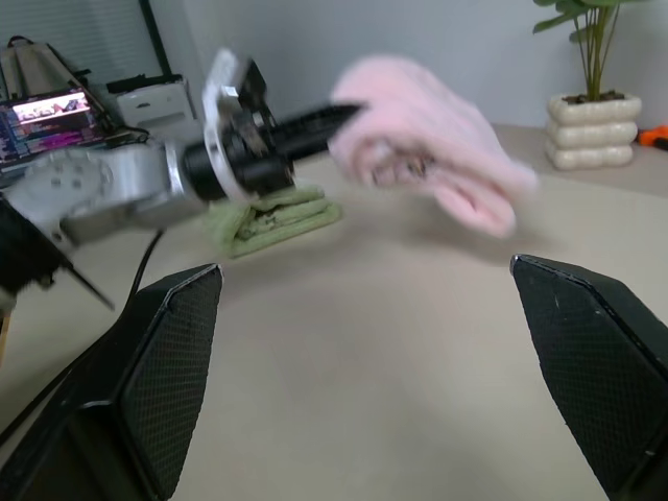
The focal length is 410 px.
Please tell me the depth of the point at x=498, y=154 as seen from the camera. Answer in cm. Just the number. 29.7
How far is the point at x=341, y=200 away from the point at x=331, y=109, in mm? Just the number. 246
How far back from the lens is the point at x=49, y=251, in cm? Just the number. 26.1
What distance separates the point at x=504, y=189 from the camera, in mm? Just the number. 294
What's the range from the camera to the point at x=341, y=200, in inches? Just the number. 21.2
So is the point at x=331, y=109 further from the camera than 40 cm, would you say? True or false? false
